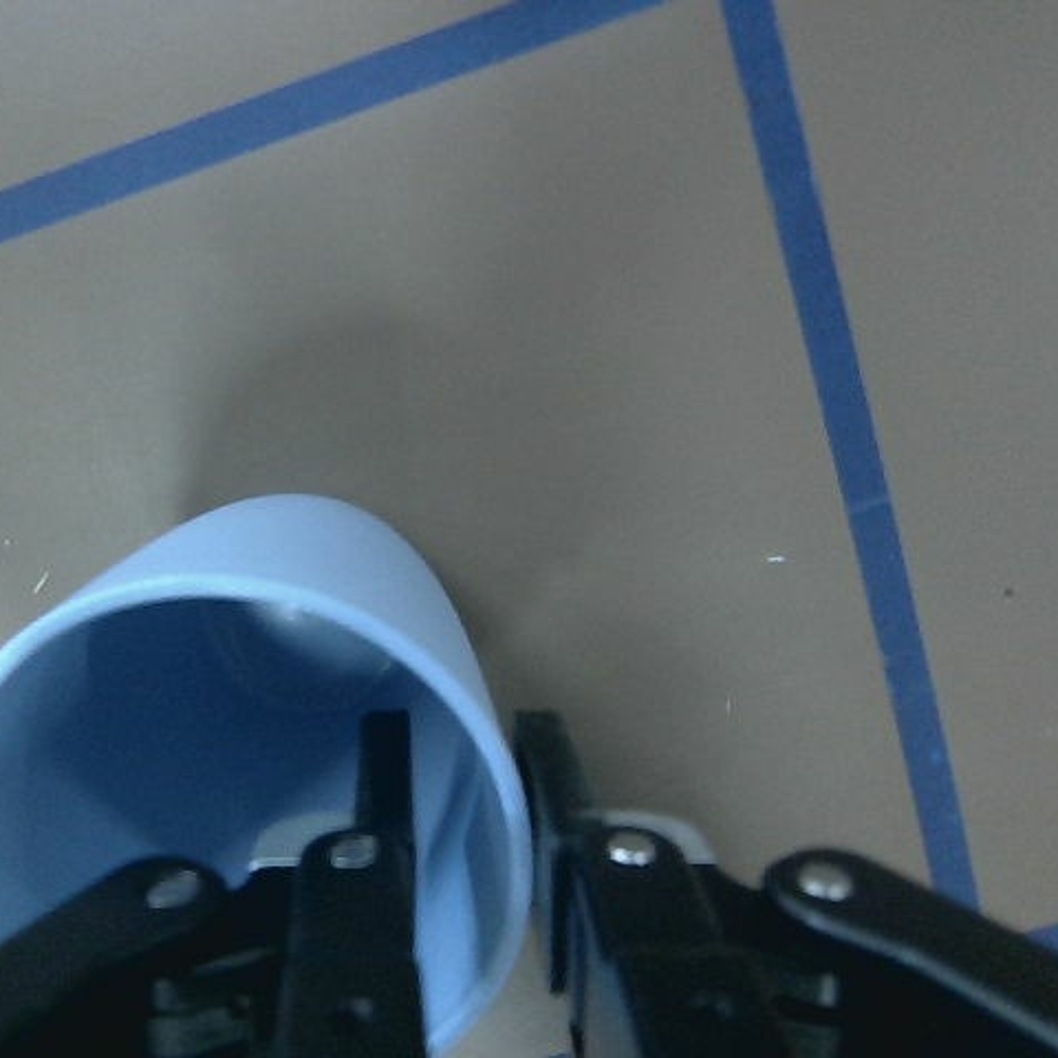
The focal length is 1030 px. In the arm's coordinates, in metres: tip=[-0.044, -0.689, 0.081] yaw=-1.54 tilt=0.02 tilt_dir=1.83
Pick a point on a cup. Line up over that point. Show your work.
Cup: at (219, 728)
Where the gripper would land: (464, 775)
Gap right in the image ~ -0.050 m
Gap up in the image ~ -0.015 m (as if seen from straight overhead; perspective puts the point's pixel above the landing spot)
Image right, in the arm's axes = (cos(yaw), sin(yaw)) = (cos(-1.54), sin(-1.54)) = (0.031, -1.000)
Image up, in the arm's axes = (-sin(yaw), cos(yaw)) = (1.000, 0.031)
Move = gap right * image right + gap up * image up = -0.050 * (0.031, -1.000) + (-0.015) * (1.000, 0.031) = (-0.017, 0.050) m
Target = tip + move = (-0.044, -0.689) + (-0.017, 0.050) = (-0.061, -0.639) m
Length of the move = sqrt((-0.017)**2 + 0.050**2) = 0.053 m
Lined up already (within 0.02 m)? 0.053 >= 0.02, so no
